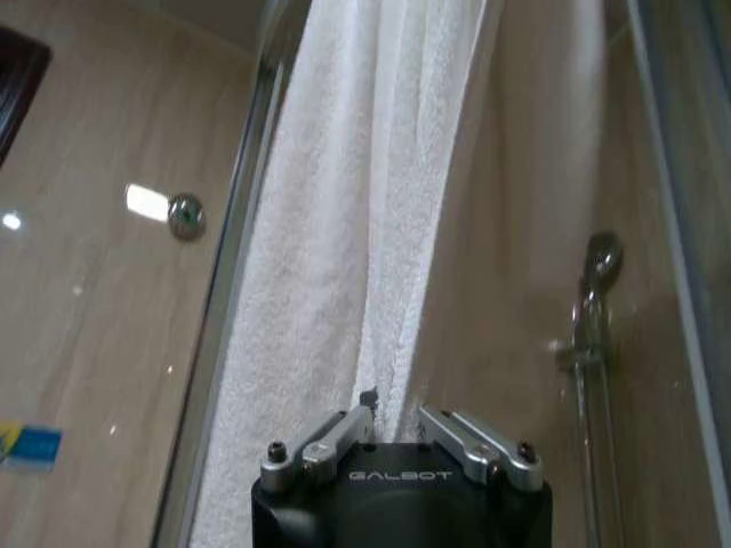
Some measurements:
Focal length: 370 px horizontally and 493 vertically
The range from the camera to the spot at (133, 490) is 97cm.
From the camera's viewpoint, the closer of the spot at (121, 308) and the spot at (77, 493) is the spot at (77, 493).
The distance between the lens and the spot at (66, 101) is 122cm.
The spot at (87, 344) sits 104cm from the camera.
